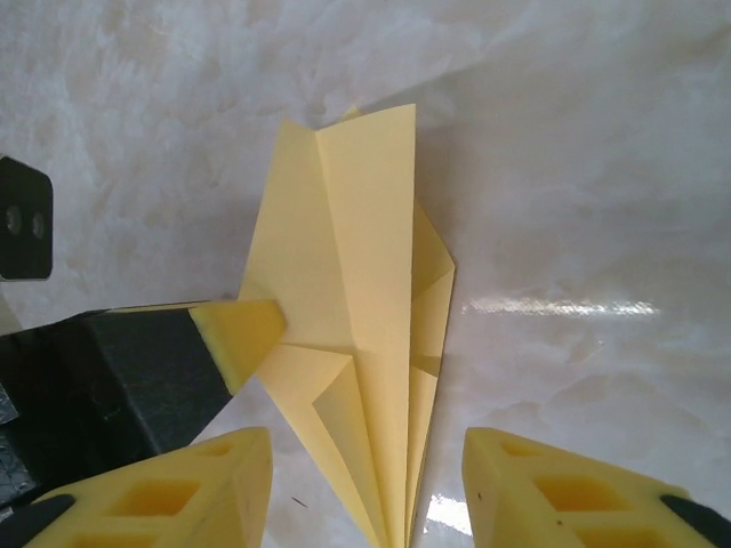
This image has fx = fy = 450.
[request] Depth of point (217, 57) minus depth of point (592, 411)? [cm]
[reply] 11.9 cm
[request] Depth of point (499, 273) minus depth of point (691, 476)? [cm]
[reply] 3.5 cm
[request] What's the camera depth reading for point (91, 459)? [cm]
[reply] 14.4 cm
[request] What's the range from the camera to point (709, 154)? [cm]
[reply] 13.1 cm
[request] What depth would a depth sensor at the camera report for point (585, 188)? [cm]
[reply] 15.0 cm
